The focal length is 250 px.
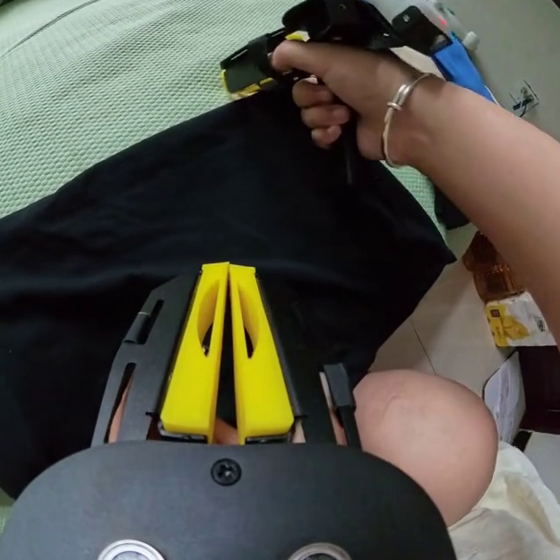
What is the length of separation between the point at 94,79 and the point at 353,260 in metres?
0.414

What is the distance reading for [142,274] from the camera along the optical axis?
0.189 m

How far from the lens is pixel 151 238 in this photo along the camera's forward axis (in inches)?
8.01

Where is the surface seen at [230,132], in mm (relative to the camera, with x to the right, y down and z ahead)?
(-49, -166, 250)

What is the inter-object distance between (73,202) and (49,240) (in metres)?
0.045

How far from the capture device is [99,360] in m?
0.163

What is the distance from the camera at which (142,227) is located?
202 mm

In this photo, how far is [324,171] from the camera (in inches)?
11.05

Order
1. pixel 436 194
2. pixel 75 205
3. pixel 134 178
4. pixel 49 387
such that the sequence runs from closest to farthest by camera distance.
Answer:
pixel 49 387 → pixel 75 205 → pixel 134 178 → pixel 436 194

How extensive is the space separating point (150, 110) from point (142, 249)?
0.608 ft

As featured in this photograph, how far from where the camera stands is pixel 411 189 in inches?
13.45

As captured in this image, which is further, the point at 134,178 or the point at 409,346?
the point at 409,346

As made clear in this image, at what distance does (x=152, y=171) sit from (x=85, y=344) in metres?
0.177

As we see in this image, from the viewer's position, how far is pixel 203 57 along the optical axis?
10.68 inches

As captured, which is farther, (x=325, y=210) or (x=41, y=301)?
(x=325, y=210)

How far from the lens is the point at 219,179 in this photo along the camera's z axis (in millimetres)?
240

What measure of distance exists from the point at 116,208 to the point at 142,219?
3.0 cm

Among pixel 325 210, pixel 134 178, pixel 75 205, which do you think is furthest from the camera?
pixel 325 210

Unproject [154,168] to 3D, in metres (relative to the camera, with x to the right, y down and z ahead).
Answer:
(-0.122, -0.115, 0.217)

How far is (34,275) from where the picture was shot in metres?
0.138

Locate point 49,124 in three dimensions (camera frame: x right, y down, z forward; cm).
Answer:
(-26.9, -19.6, 18.2)

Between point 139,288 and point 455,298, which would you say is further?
point 455,298

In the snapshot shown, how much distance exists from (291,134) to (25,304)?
324mm
